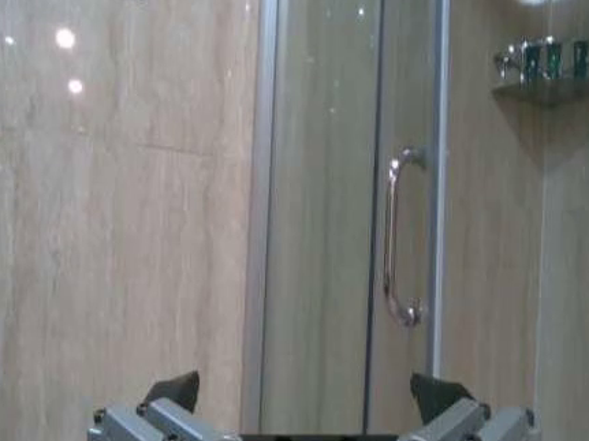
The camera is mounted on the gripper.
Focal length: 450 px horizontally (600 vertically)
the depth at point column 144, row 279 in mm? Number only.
798
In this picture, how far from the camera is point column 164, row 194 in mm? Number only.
816
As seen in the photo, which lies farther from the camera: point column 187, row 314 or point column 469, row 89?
point column 469, row 89
